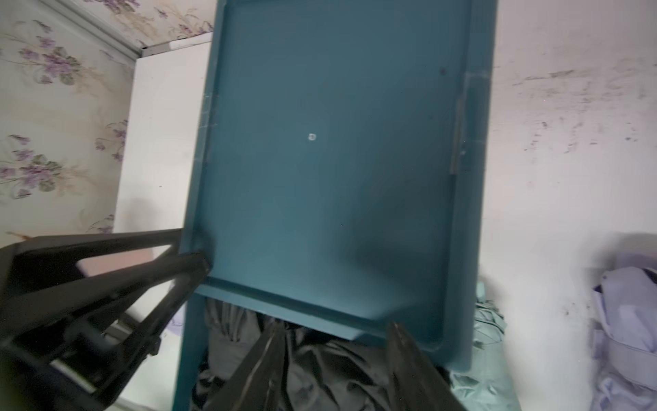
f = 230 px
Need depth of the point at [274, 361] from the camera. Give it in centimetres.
7.6 centimetres or so.
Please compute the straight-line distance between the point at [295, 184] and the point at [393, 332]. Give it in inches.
They're about 3.5 inches apart.
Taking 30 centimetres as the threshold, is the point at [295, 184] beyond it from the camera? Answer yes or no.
no
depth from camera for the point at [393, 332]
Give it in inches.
I'd estimate 3.4 inches.
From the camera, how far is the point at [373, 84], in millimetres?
It's roughly 123 millimetres from the lens.
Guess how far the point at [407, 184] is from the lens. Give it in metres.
It's 0.116 metres away.
